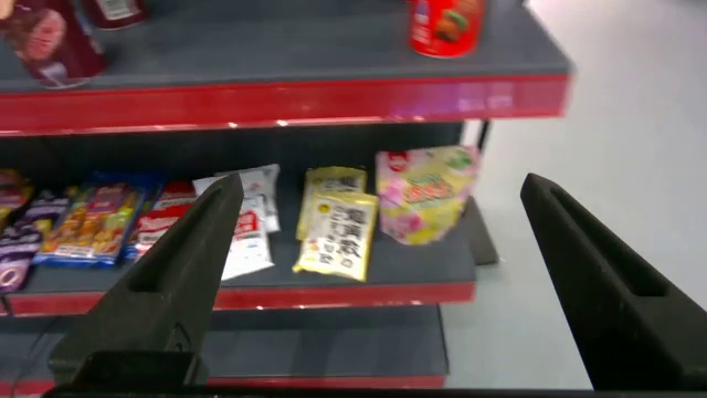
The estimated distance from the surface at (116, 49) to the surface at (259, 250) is 402 mm.
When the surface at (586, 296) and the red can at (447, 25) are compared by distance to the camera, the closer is the surface at (586, 296).
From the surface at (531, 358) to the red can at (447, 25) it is 1057 mm.
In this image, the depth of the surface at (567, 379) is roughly 1030 mm.
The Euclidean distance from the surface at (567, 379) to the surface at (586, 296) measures 1188 mm.
